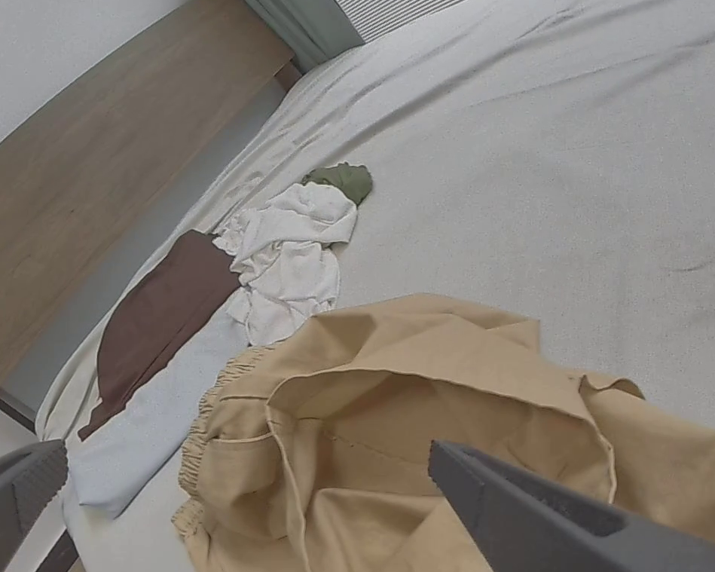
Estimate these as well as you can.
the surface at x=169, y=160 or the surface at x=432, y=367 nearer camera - The surface at x=432, y=367
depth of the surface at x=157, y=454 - 0.390 meters
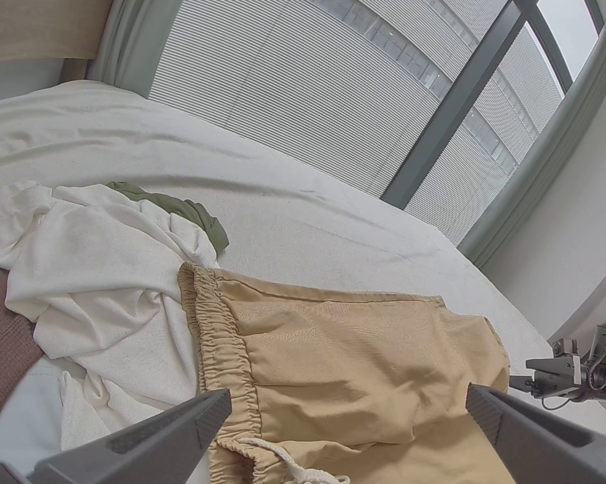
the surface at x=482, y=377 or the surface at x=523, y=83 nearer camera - The surface at x=482, y=377
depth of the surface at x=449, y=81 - 1.127 meters
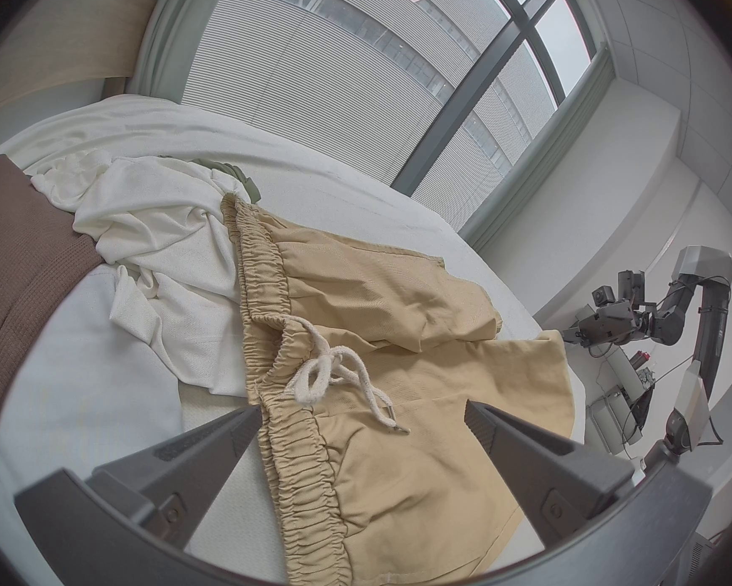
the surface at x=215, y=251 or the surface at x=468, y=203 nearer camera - The surface at x=215, y=251
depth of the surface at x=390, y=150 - 1.184 meters
